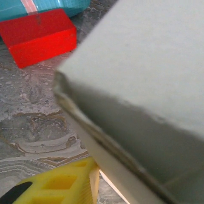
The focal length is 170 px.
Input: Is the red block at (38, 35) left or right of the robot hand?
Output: Left.
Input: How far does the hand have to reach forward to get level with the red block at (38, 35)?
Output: 82 mm or so.
